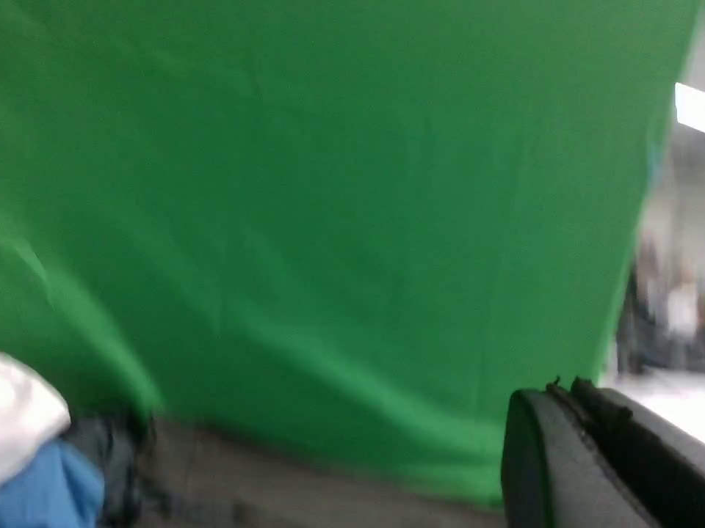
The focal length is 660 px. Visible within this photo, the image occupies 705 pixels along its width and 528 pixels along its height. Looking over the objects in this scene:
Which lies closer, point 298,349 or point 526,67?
point 526,67

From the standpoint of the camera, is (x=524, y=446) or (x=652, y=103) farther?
(x=652, y=103)

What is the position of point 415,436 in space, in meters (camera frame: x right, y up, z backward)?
(0.062, -0.171, -0.660)

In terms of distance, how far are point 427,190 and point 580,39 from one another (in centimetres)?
16.0

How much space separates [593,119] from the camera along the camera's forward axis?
0.549 m

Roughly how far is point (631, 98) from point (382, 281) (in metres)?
0.249

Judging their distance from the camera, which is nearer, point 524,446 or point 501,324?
point 524,446

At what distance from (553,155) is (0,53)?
45.2cm

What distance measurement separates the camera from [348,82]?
0.526 m

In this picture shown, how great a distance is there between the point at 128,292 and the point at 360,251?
219 mm

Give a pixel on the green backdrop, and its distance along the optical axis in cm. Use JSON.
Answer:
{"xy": [280, 218], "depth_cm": 57.9}

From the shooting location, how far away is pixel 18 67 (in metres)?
0.518

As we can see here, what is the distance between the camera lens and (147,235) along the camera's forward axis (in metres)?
0.588

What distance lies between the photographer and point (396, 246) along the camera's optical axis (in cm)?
59.0

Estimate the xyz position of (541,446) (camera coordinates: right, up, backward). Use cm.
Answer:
(2.7, -2.6, -9.8)

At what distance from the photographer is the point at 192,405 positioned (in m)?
0.657

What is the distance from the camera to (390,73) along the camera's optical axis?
0.523 metres

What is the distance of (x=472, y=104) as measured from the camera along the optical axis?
1.764 ft
